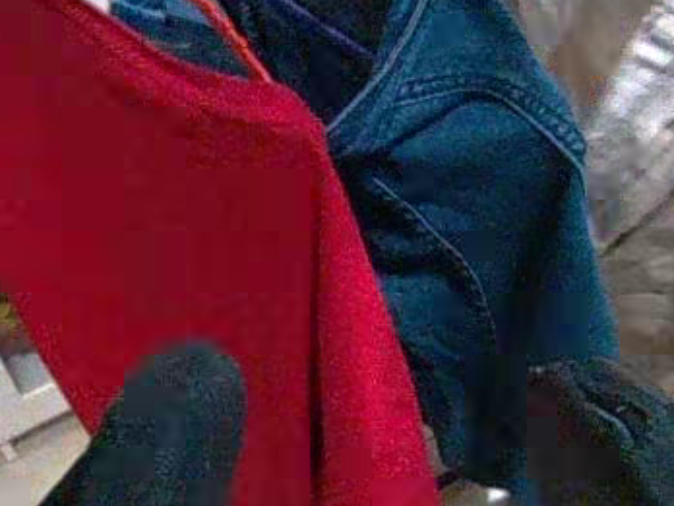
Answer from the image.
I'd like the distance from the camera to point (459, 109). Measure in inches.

12.4

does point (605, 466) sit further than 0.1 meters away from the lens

No.

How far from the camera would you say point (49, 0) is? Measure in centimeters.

34.2

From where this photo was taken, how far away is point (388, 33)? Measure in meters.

0.310

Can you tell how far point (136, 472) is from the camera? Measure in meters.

0.068

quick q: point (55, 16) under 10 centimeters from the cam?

No.

